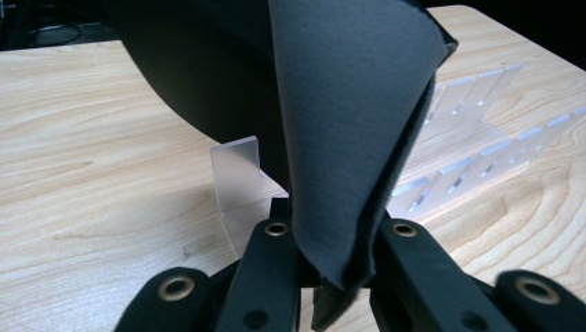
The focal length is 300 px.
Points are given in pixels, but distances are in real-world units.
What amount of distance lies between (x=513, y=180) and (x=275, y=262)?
1.054 feet

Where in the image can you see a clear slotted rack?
(477, 130)

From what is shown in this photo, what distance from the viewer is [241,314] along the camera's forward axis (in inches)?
2.06

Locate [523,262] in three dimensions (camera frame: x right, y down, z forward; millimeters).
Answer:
(187, 78, 241)

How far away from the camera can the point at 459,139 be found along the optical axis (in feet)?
1.114

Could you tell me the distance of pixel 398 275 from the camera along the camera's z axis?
65 mm

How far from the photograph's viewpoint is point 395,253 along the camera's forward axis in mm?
68

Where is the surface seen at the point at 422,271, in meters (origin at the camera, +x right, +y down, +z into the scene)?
(0.027, 0.022, 0.062)

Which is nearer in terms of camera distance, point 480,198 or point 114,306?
point 114,306

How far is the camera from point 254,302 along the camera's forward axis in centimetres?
5.5

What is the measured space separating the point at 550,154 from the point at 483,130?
0.231 feet

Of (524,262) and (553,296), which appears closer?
(553,296)

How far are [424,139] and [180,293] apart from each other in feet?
1.059

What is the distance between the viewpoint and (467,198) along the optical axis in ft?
0.905

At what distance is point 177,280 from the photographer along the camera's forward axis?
0.204ft

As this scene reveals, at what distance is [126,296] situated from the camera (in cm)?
19.3

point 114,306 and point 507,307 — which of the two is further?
point 114,306
